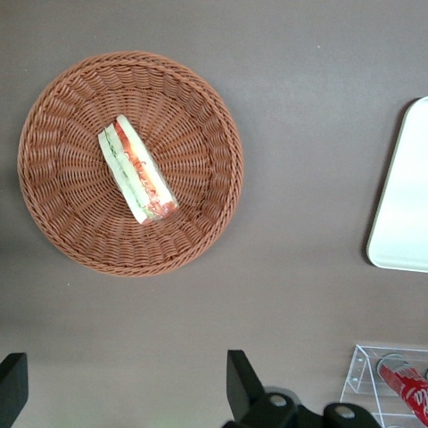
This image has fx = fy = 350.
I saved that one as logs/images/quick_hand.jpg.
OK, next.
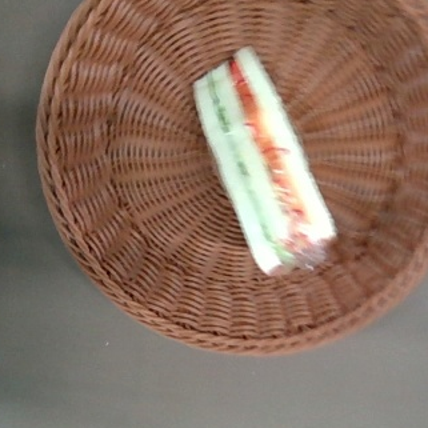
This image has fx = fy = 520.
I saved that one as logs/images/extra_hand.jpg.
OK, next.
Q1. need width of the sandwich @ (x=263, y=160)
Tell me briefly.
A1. Edge to edge, the sandwich @ (x=263, y=160) spans 5.3 cm.

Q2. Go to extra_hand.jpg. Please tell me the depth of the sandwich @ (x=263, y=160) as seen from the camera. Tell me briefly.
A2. The sandwich @ (x=263, y=160) has a depth from the camera of 31.2 cm.

